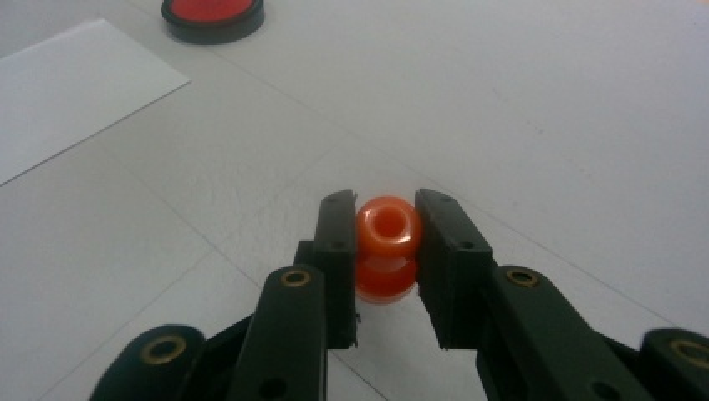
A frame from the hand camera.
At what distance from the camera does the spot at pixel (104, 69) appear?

0.226 m

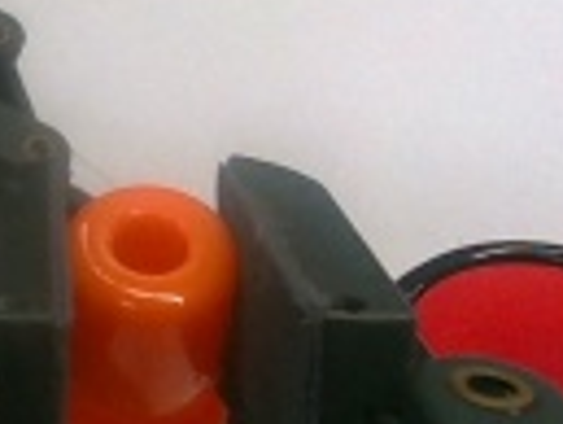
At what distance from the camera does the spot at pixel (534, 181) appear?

0.277 m

